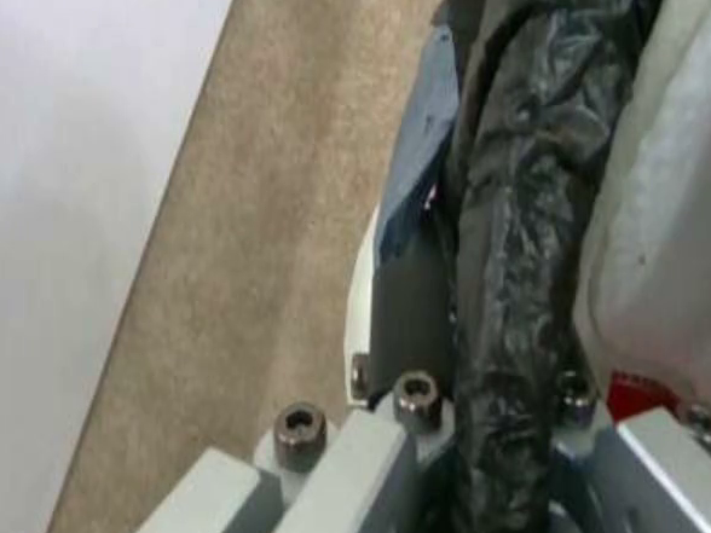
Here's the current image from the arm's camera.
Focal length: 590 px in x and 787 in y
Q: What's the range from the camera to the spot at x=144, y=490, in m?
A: 0.504 metres
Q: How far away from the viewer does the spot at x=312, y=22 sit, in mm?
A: 678 millimetres
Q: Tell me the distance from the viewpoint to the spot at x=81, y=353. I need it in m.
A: 0.494 metres
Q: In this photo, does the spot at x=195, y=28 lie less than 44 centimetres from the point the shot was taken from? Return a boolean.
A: False
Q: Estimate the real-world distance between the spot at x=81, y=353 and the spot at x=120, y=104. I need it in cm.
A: 15.2 centimetres
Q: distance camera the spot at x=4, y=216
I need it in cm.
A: 38.0 centimetres
